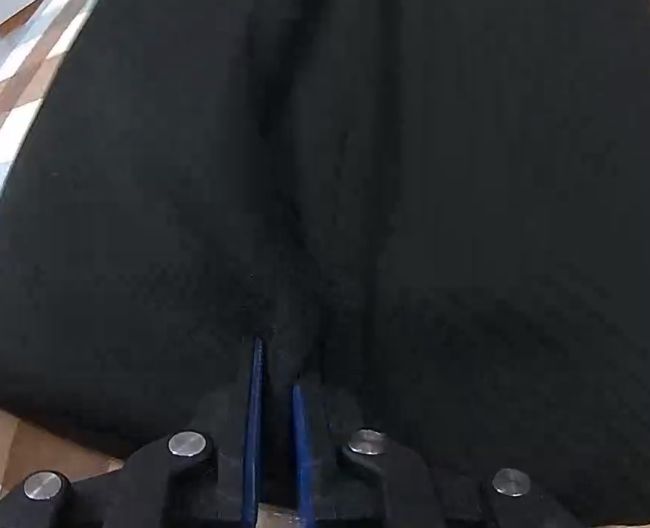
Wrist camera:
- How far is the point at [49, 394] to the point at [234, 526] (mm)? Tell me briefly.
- The straight-line distance between the point at [49, 394] and the point at [234, 526] is 124 mm.
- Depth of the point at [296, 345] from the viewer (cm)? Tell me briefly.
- From where the picture was taken, the point at [296, 345] is about 13.3 cm away.
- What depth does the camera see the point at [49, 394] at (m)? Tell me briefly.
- In camera coordinates, the point at [49, 394] has a depth of 0.150 m.
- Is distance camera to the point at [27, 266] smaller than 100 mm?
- No.
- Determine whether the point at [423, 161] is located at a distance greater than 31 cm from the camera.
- No.
